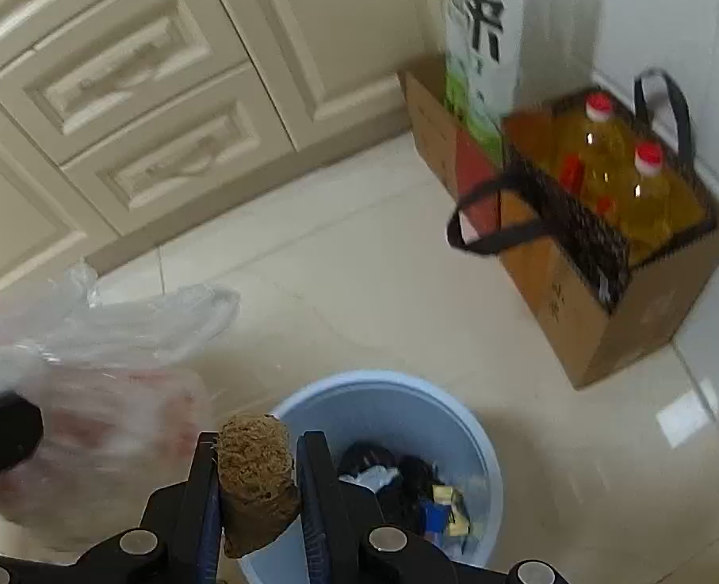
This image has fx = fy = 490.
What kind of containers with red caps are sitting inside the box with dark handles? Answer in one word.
Bottles
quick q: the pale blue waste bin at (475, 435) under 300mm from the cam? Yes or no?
No.
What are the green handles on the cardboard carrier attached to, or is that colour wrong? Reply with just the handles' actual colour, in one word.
Black
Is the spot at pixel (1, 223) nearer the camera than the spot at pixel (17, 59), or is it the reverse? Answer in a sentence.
The spot at pixel (17, 59) is closer to the camera.
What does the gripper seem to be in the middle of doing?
It seems to be dropping a brown, rough-textured object into the bin.
